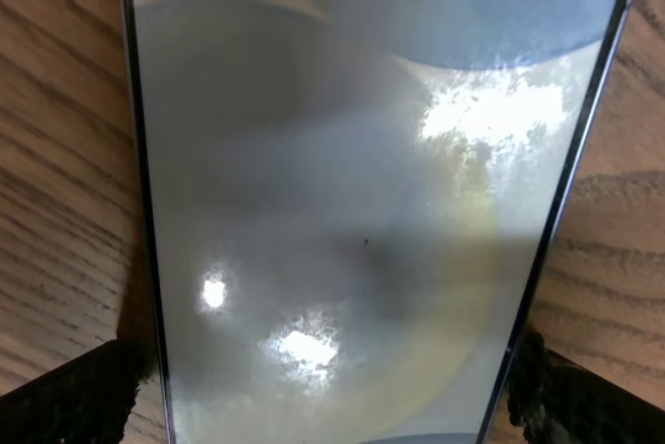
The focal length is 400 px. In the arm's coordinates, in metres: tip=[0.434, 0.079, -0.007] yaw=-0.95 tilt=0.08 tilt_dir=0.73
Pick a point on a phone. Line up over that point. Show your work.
Phone: at (362, 127)
Going straight down, the gripper lands at: (326, 364)
Offset right in the picture: about 0.006 m
Offset up in the picture: about 0.057 m
Picture right, in the arm's axes = (cos(yaw), sin(yaw)) = (cos(-0.95), sin(-0.95)) = (0.582, -0.813)
Picture up, in the arm's axes = (-sin(yaw), cos(yaw)) = (0.813, 0.582)
Move = offset right * picture right + offset up * picture up = 0.006 * (0.582, -0.813) + 0.057 * (0.813, 0.582) = (0.050, 0.028) m
Target = tip + move = (0.434, 0.079) + (0.050, 0.028) = (0.484, 0.107) m
Length of the move = sqrt(0.050^2 + 0.028^2) = 0.057 m
Lined up to begin with (within 0.02 m)? 0.057 >= 0.02, so no
